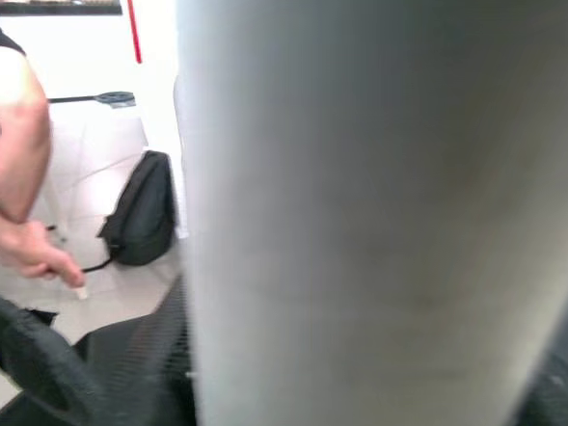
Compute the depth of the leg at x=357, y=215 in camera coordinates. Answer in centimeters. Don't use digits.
Five centimetres
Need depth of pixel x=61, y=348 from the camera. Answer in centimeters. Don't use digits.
Fourteen centimetres
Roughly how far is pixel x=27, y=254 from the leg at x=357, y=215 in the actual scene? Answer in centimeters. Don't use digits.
Ninety-nine centimetres
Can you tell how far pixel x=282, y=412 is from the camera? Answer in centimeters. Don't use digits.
Six centimetres
